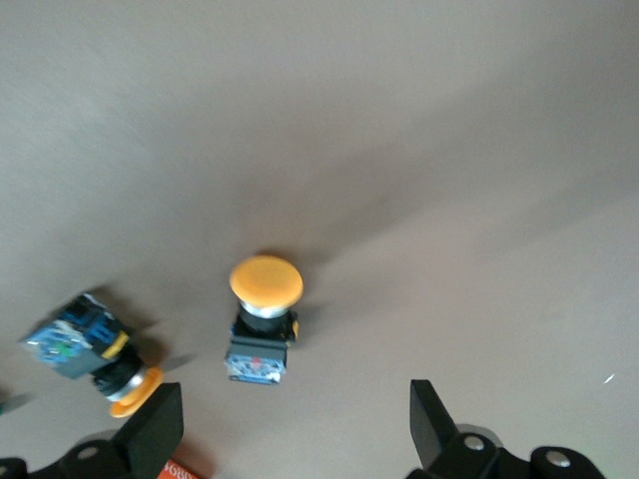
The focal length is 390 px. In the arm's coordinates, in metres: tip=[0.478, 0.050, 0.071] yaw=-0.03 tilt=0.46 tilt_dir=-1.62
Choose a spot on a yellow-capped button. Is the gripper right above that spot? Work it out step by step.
Yellow-capped button: pixel (265, 281)
Where the gripper would land: (306, 276)
Gap right in the image ≈ -0.020 m
Gap up in the image ≈ 0.013 m
Image right, in the arm's axes = (cos(yaw), sin(yaw)) = (cos(-0.03), sin(-0.03)) = (1.000, -0.030)
Image up, in the arm's axes = (-sin(yaw), cos(yaw)) = (0.030, 1.000)
Move = gap right × image right + gap up × image up = -0.020 × (1.000, -0.030) + 0.013 × (0.030, 1.000) = (-0.020, 0.014) m
Target = tip + move = (0.478, 0.050) + (-0.020, 0.014) = (0.458, 0.064) m
Distance to move = √((-0.020)² + 0.014²) = 0.024 m
Lined up (within 0.02 m)? 0.024 ≥ 0.02, so no
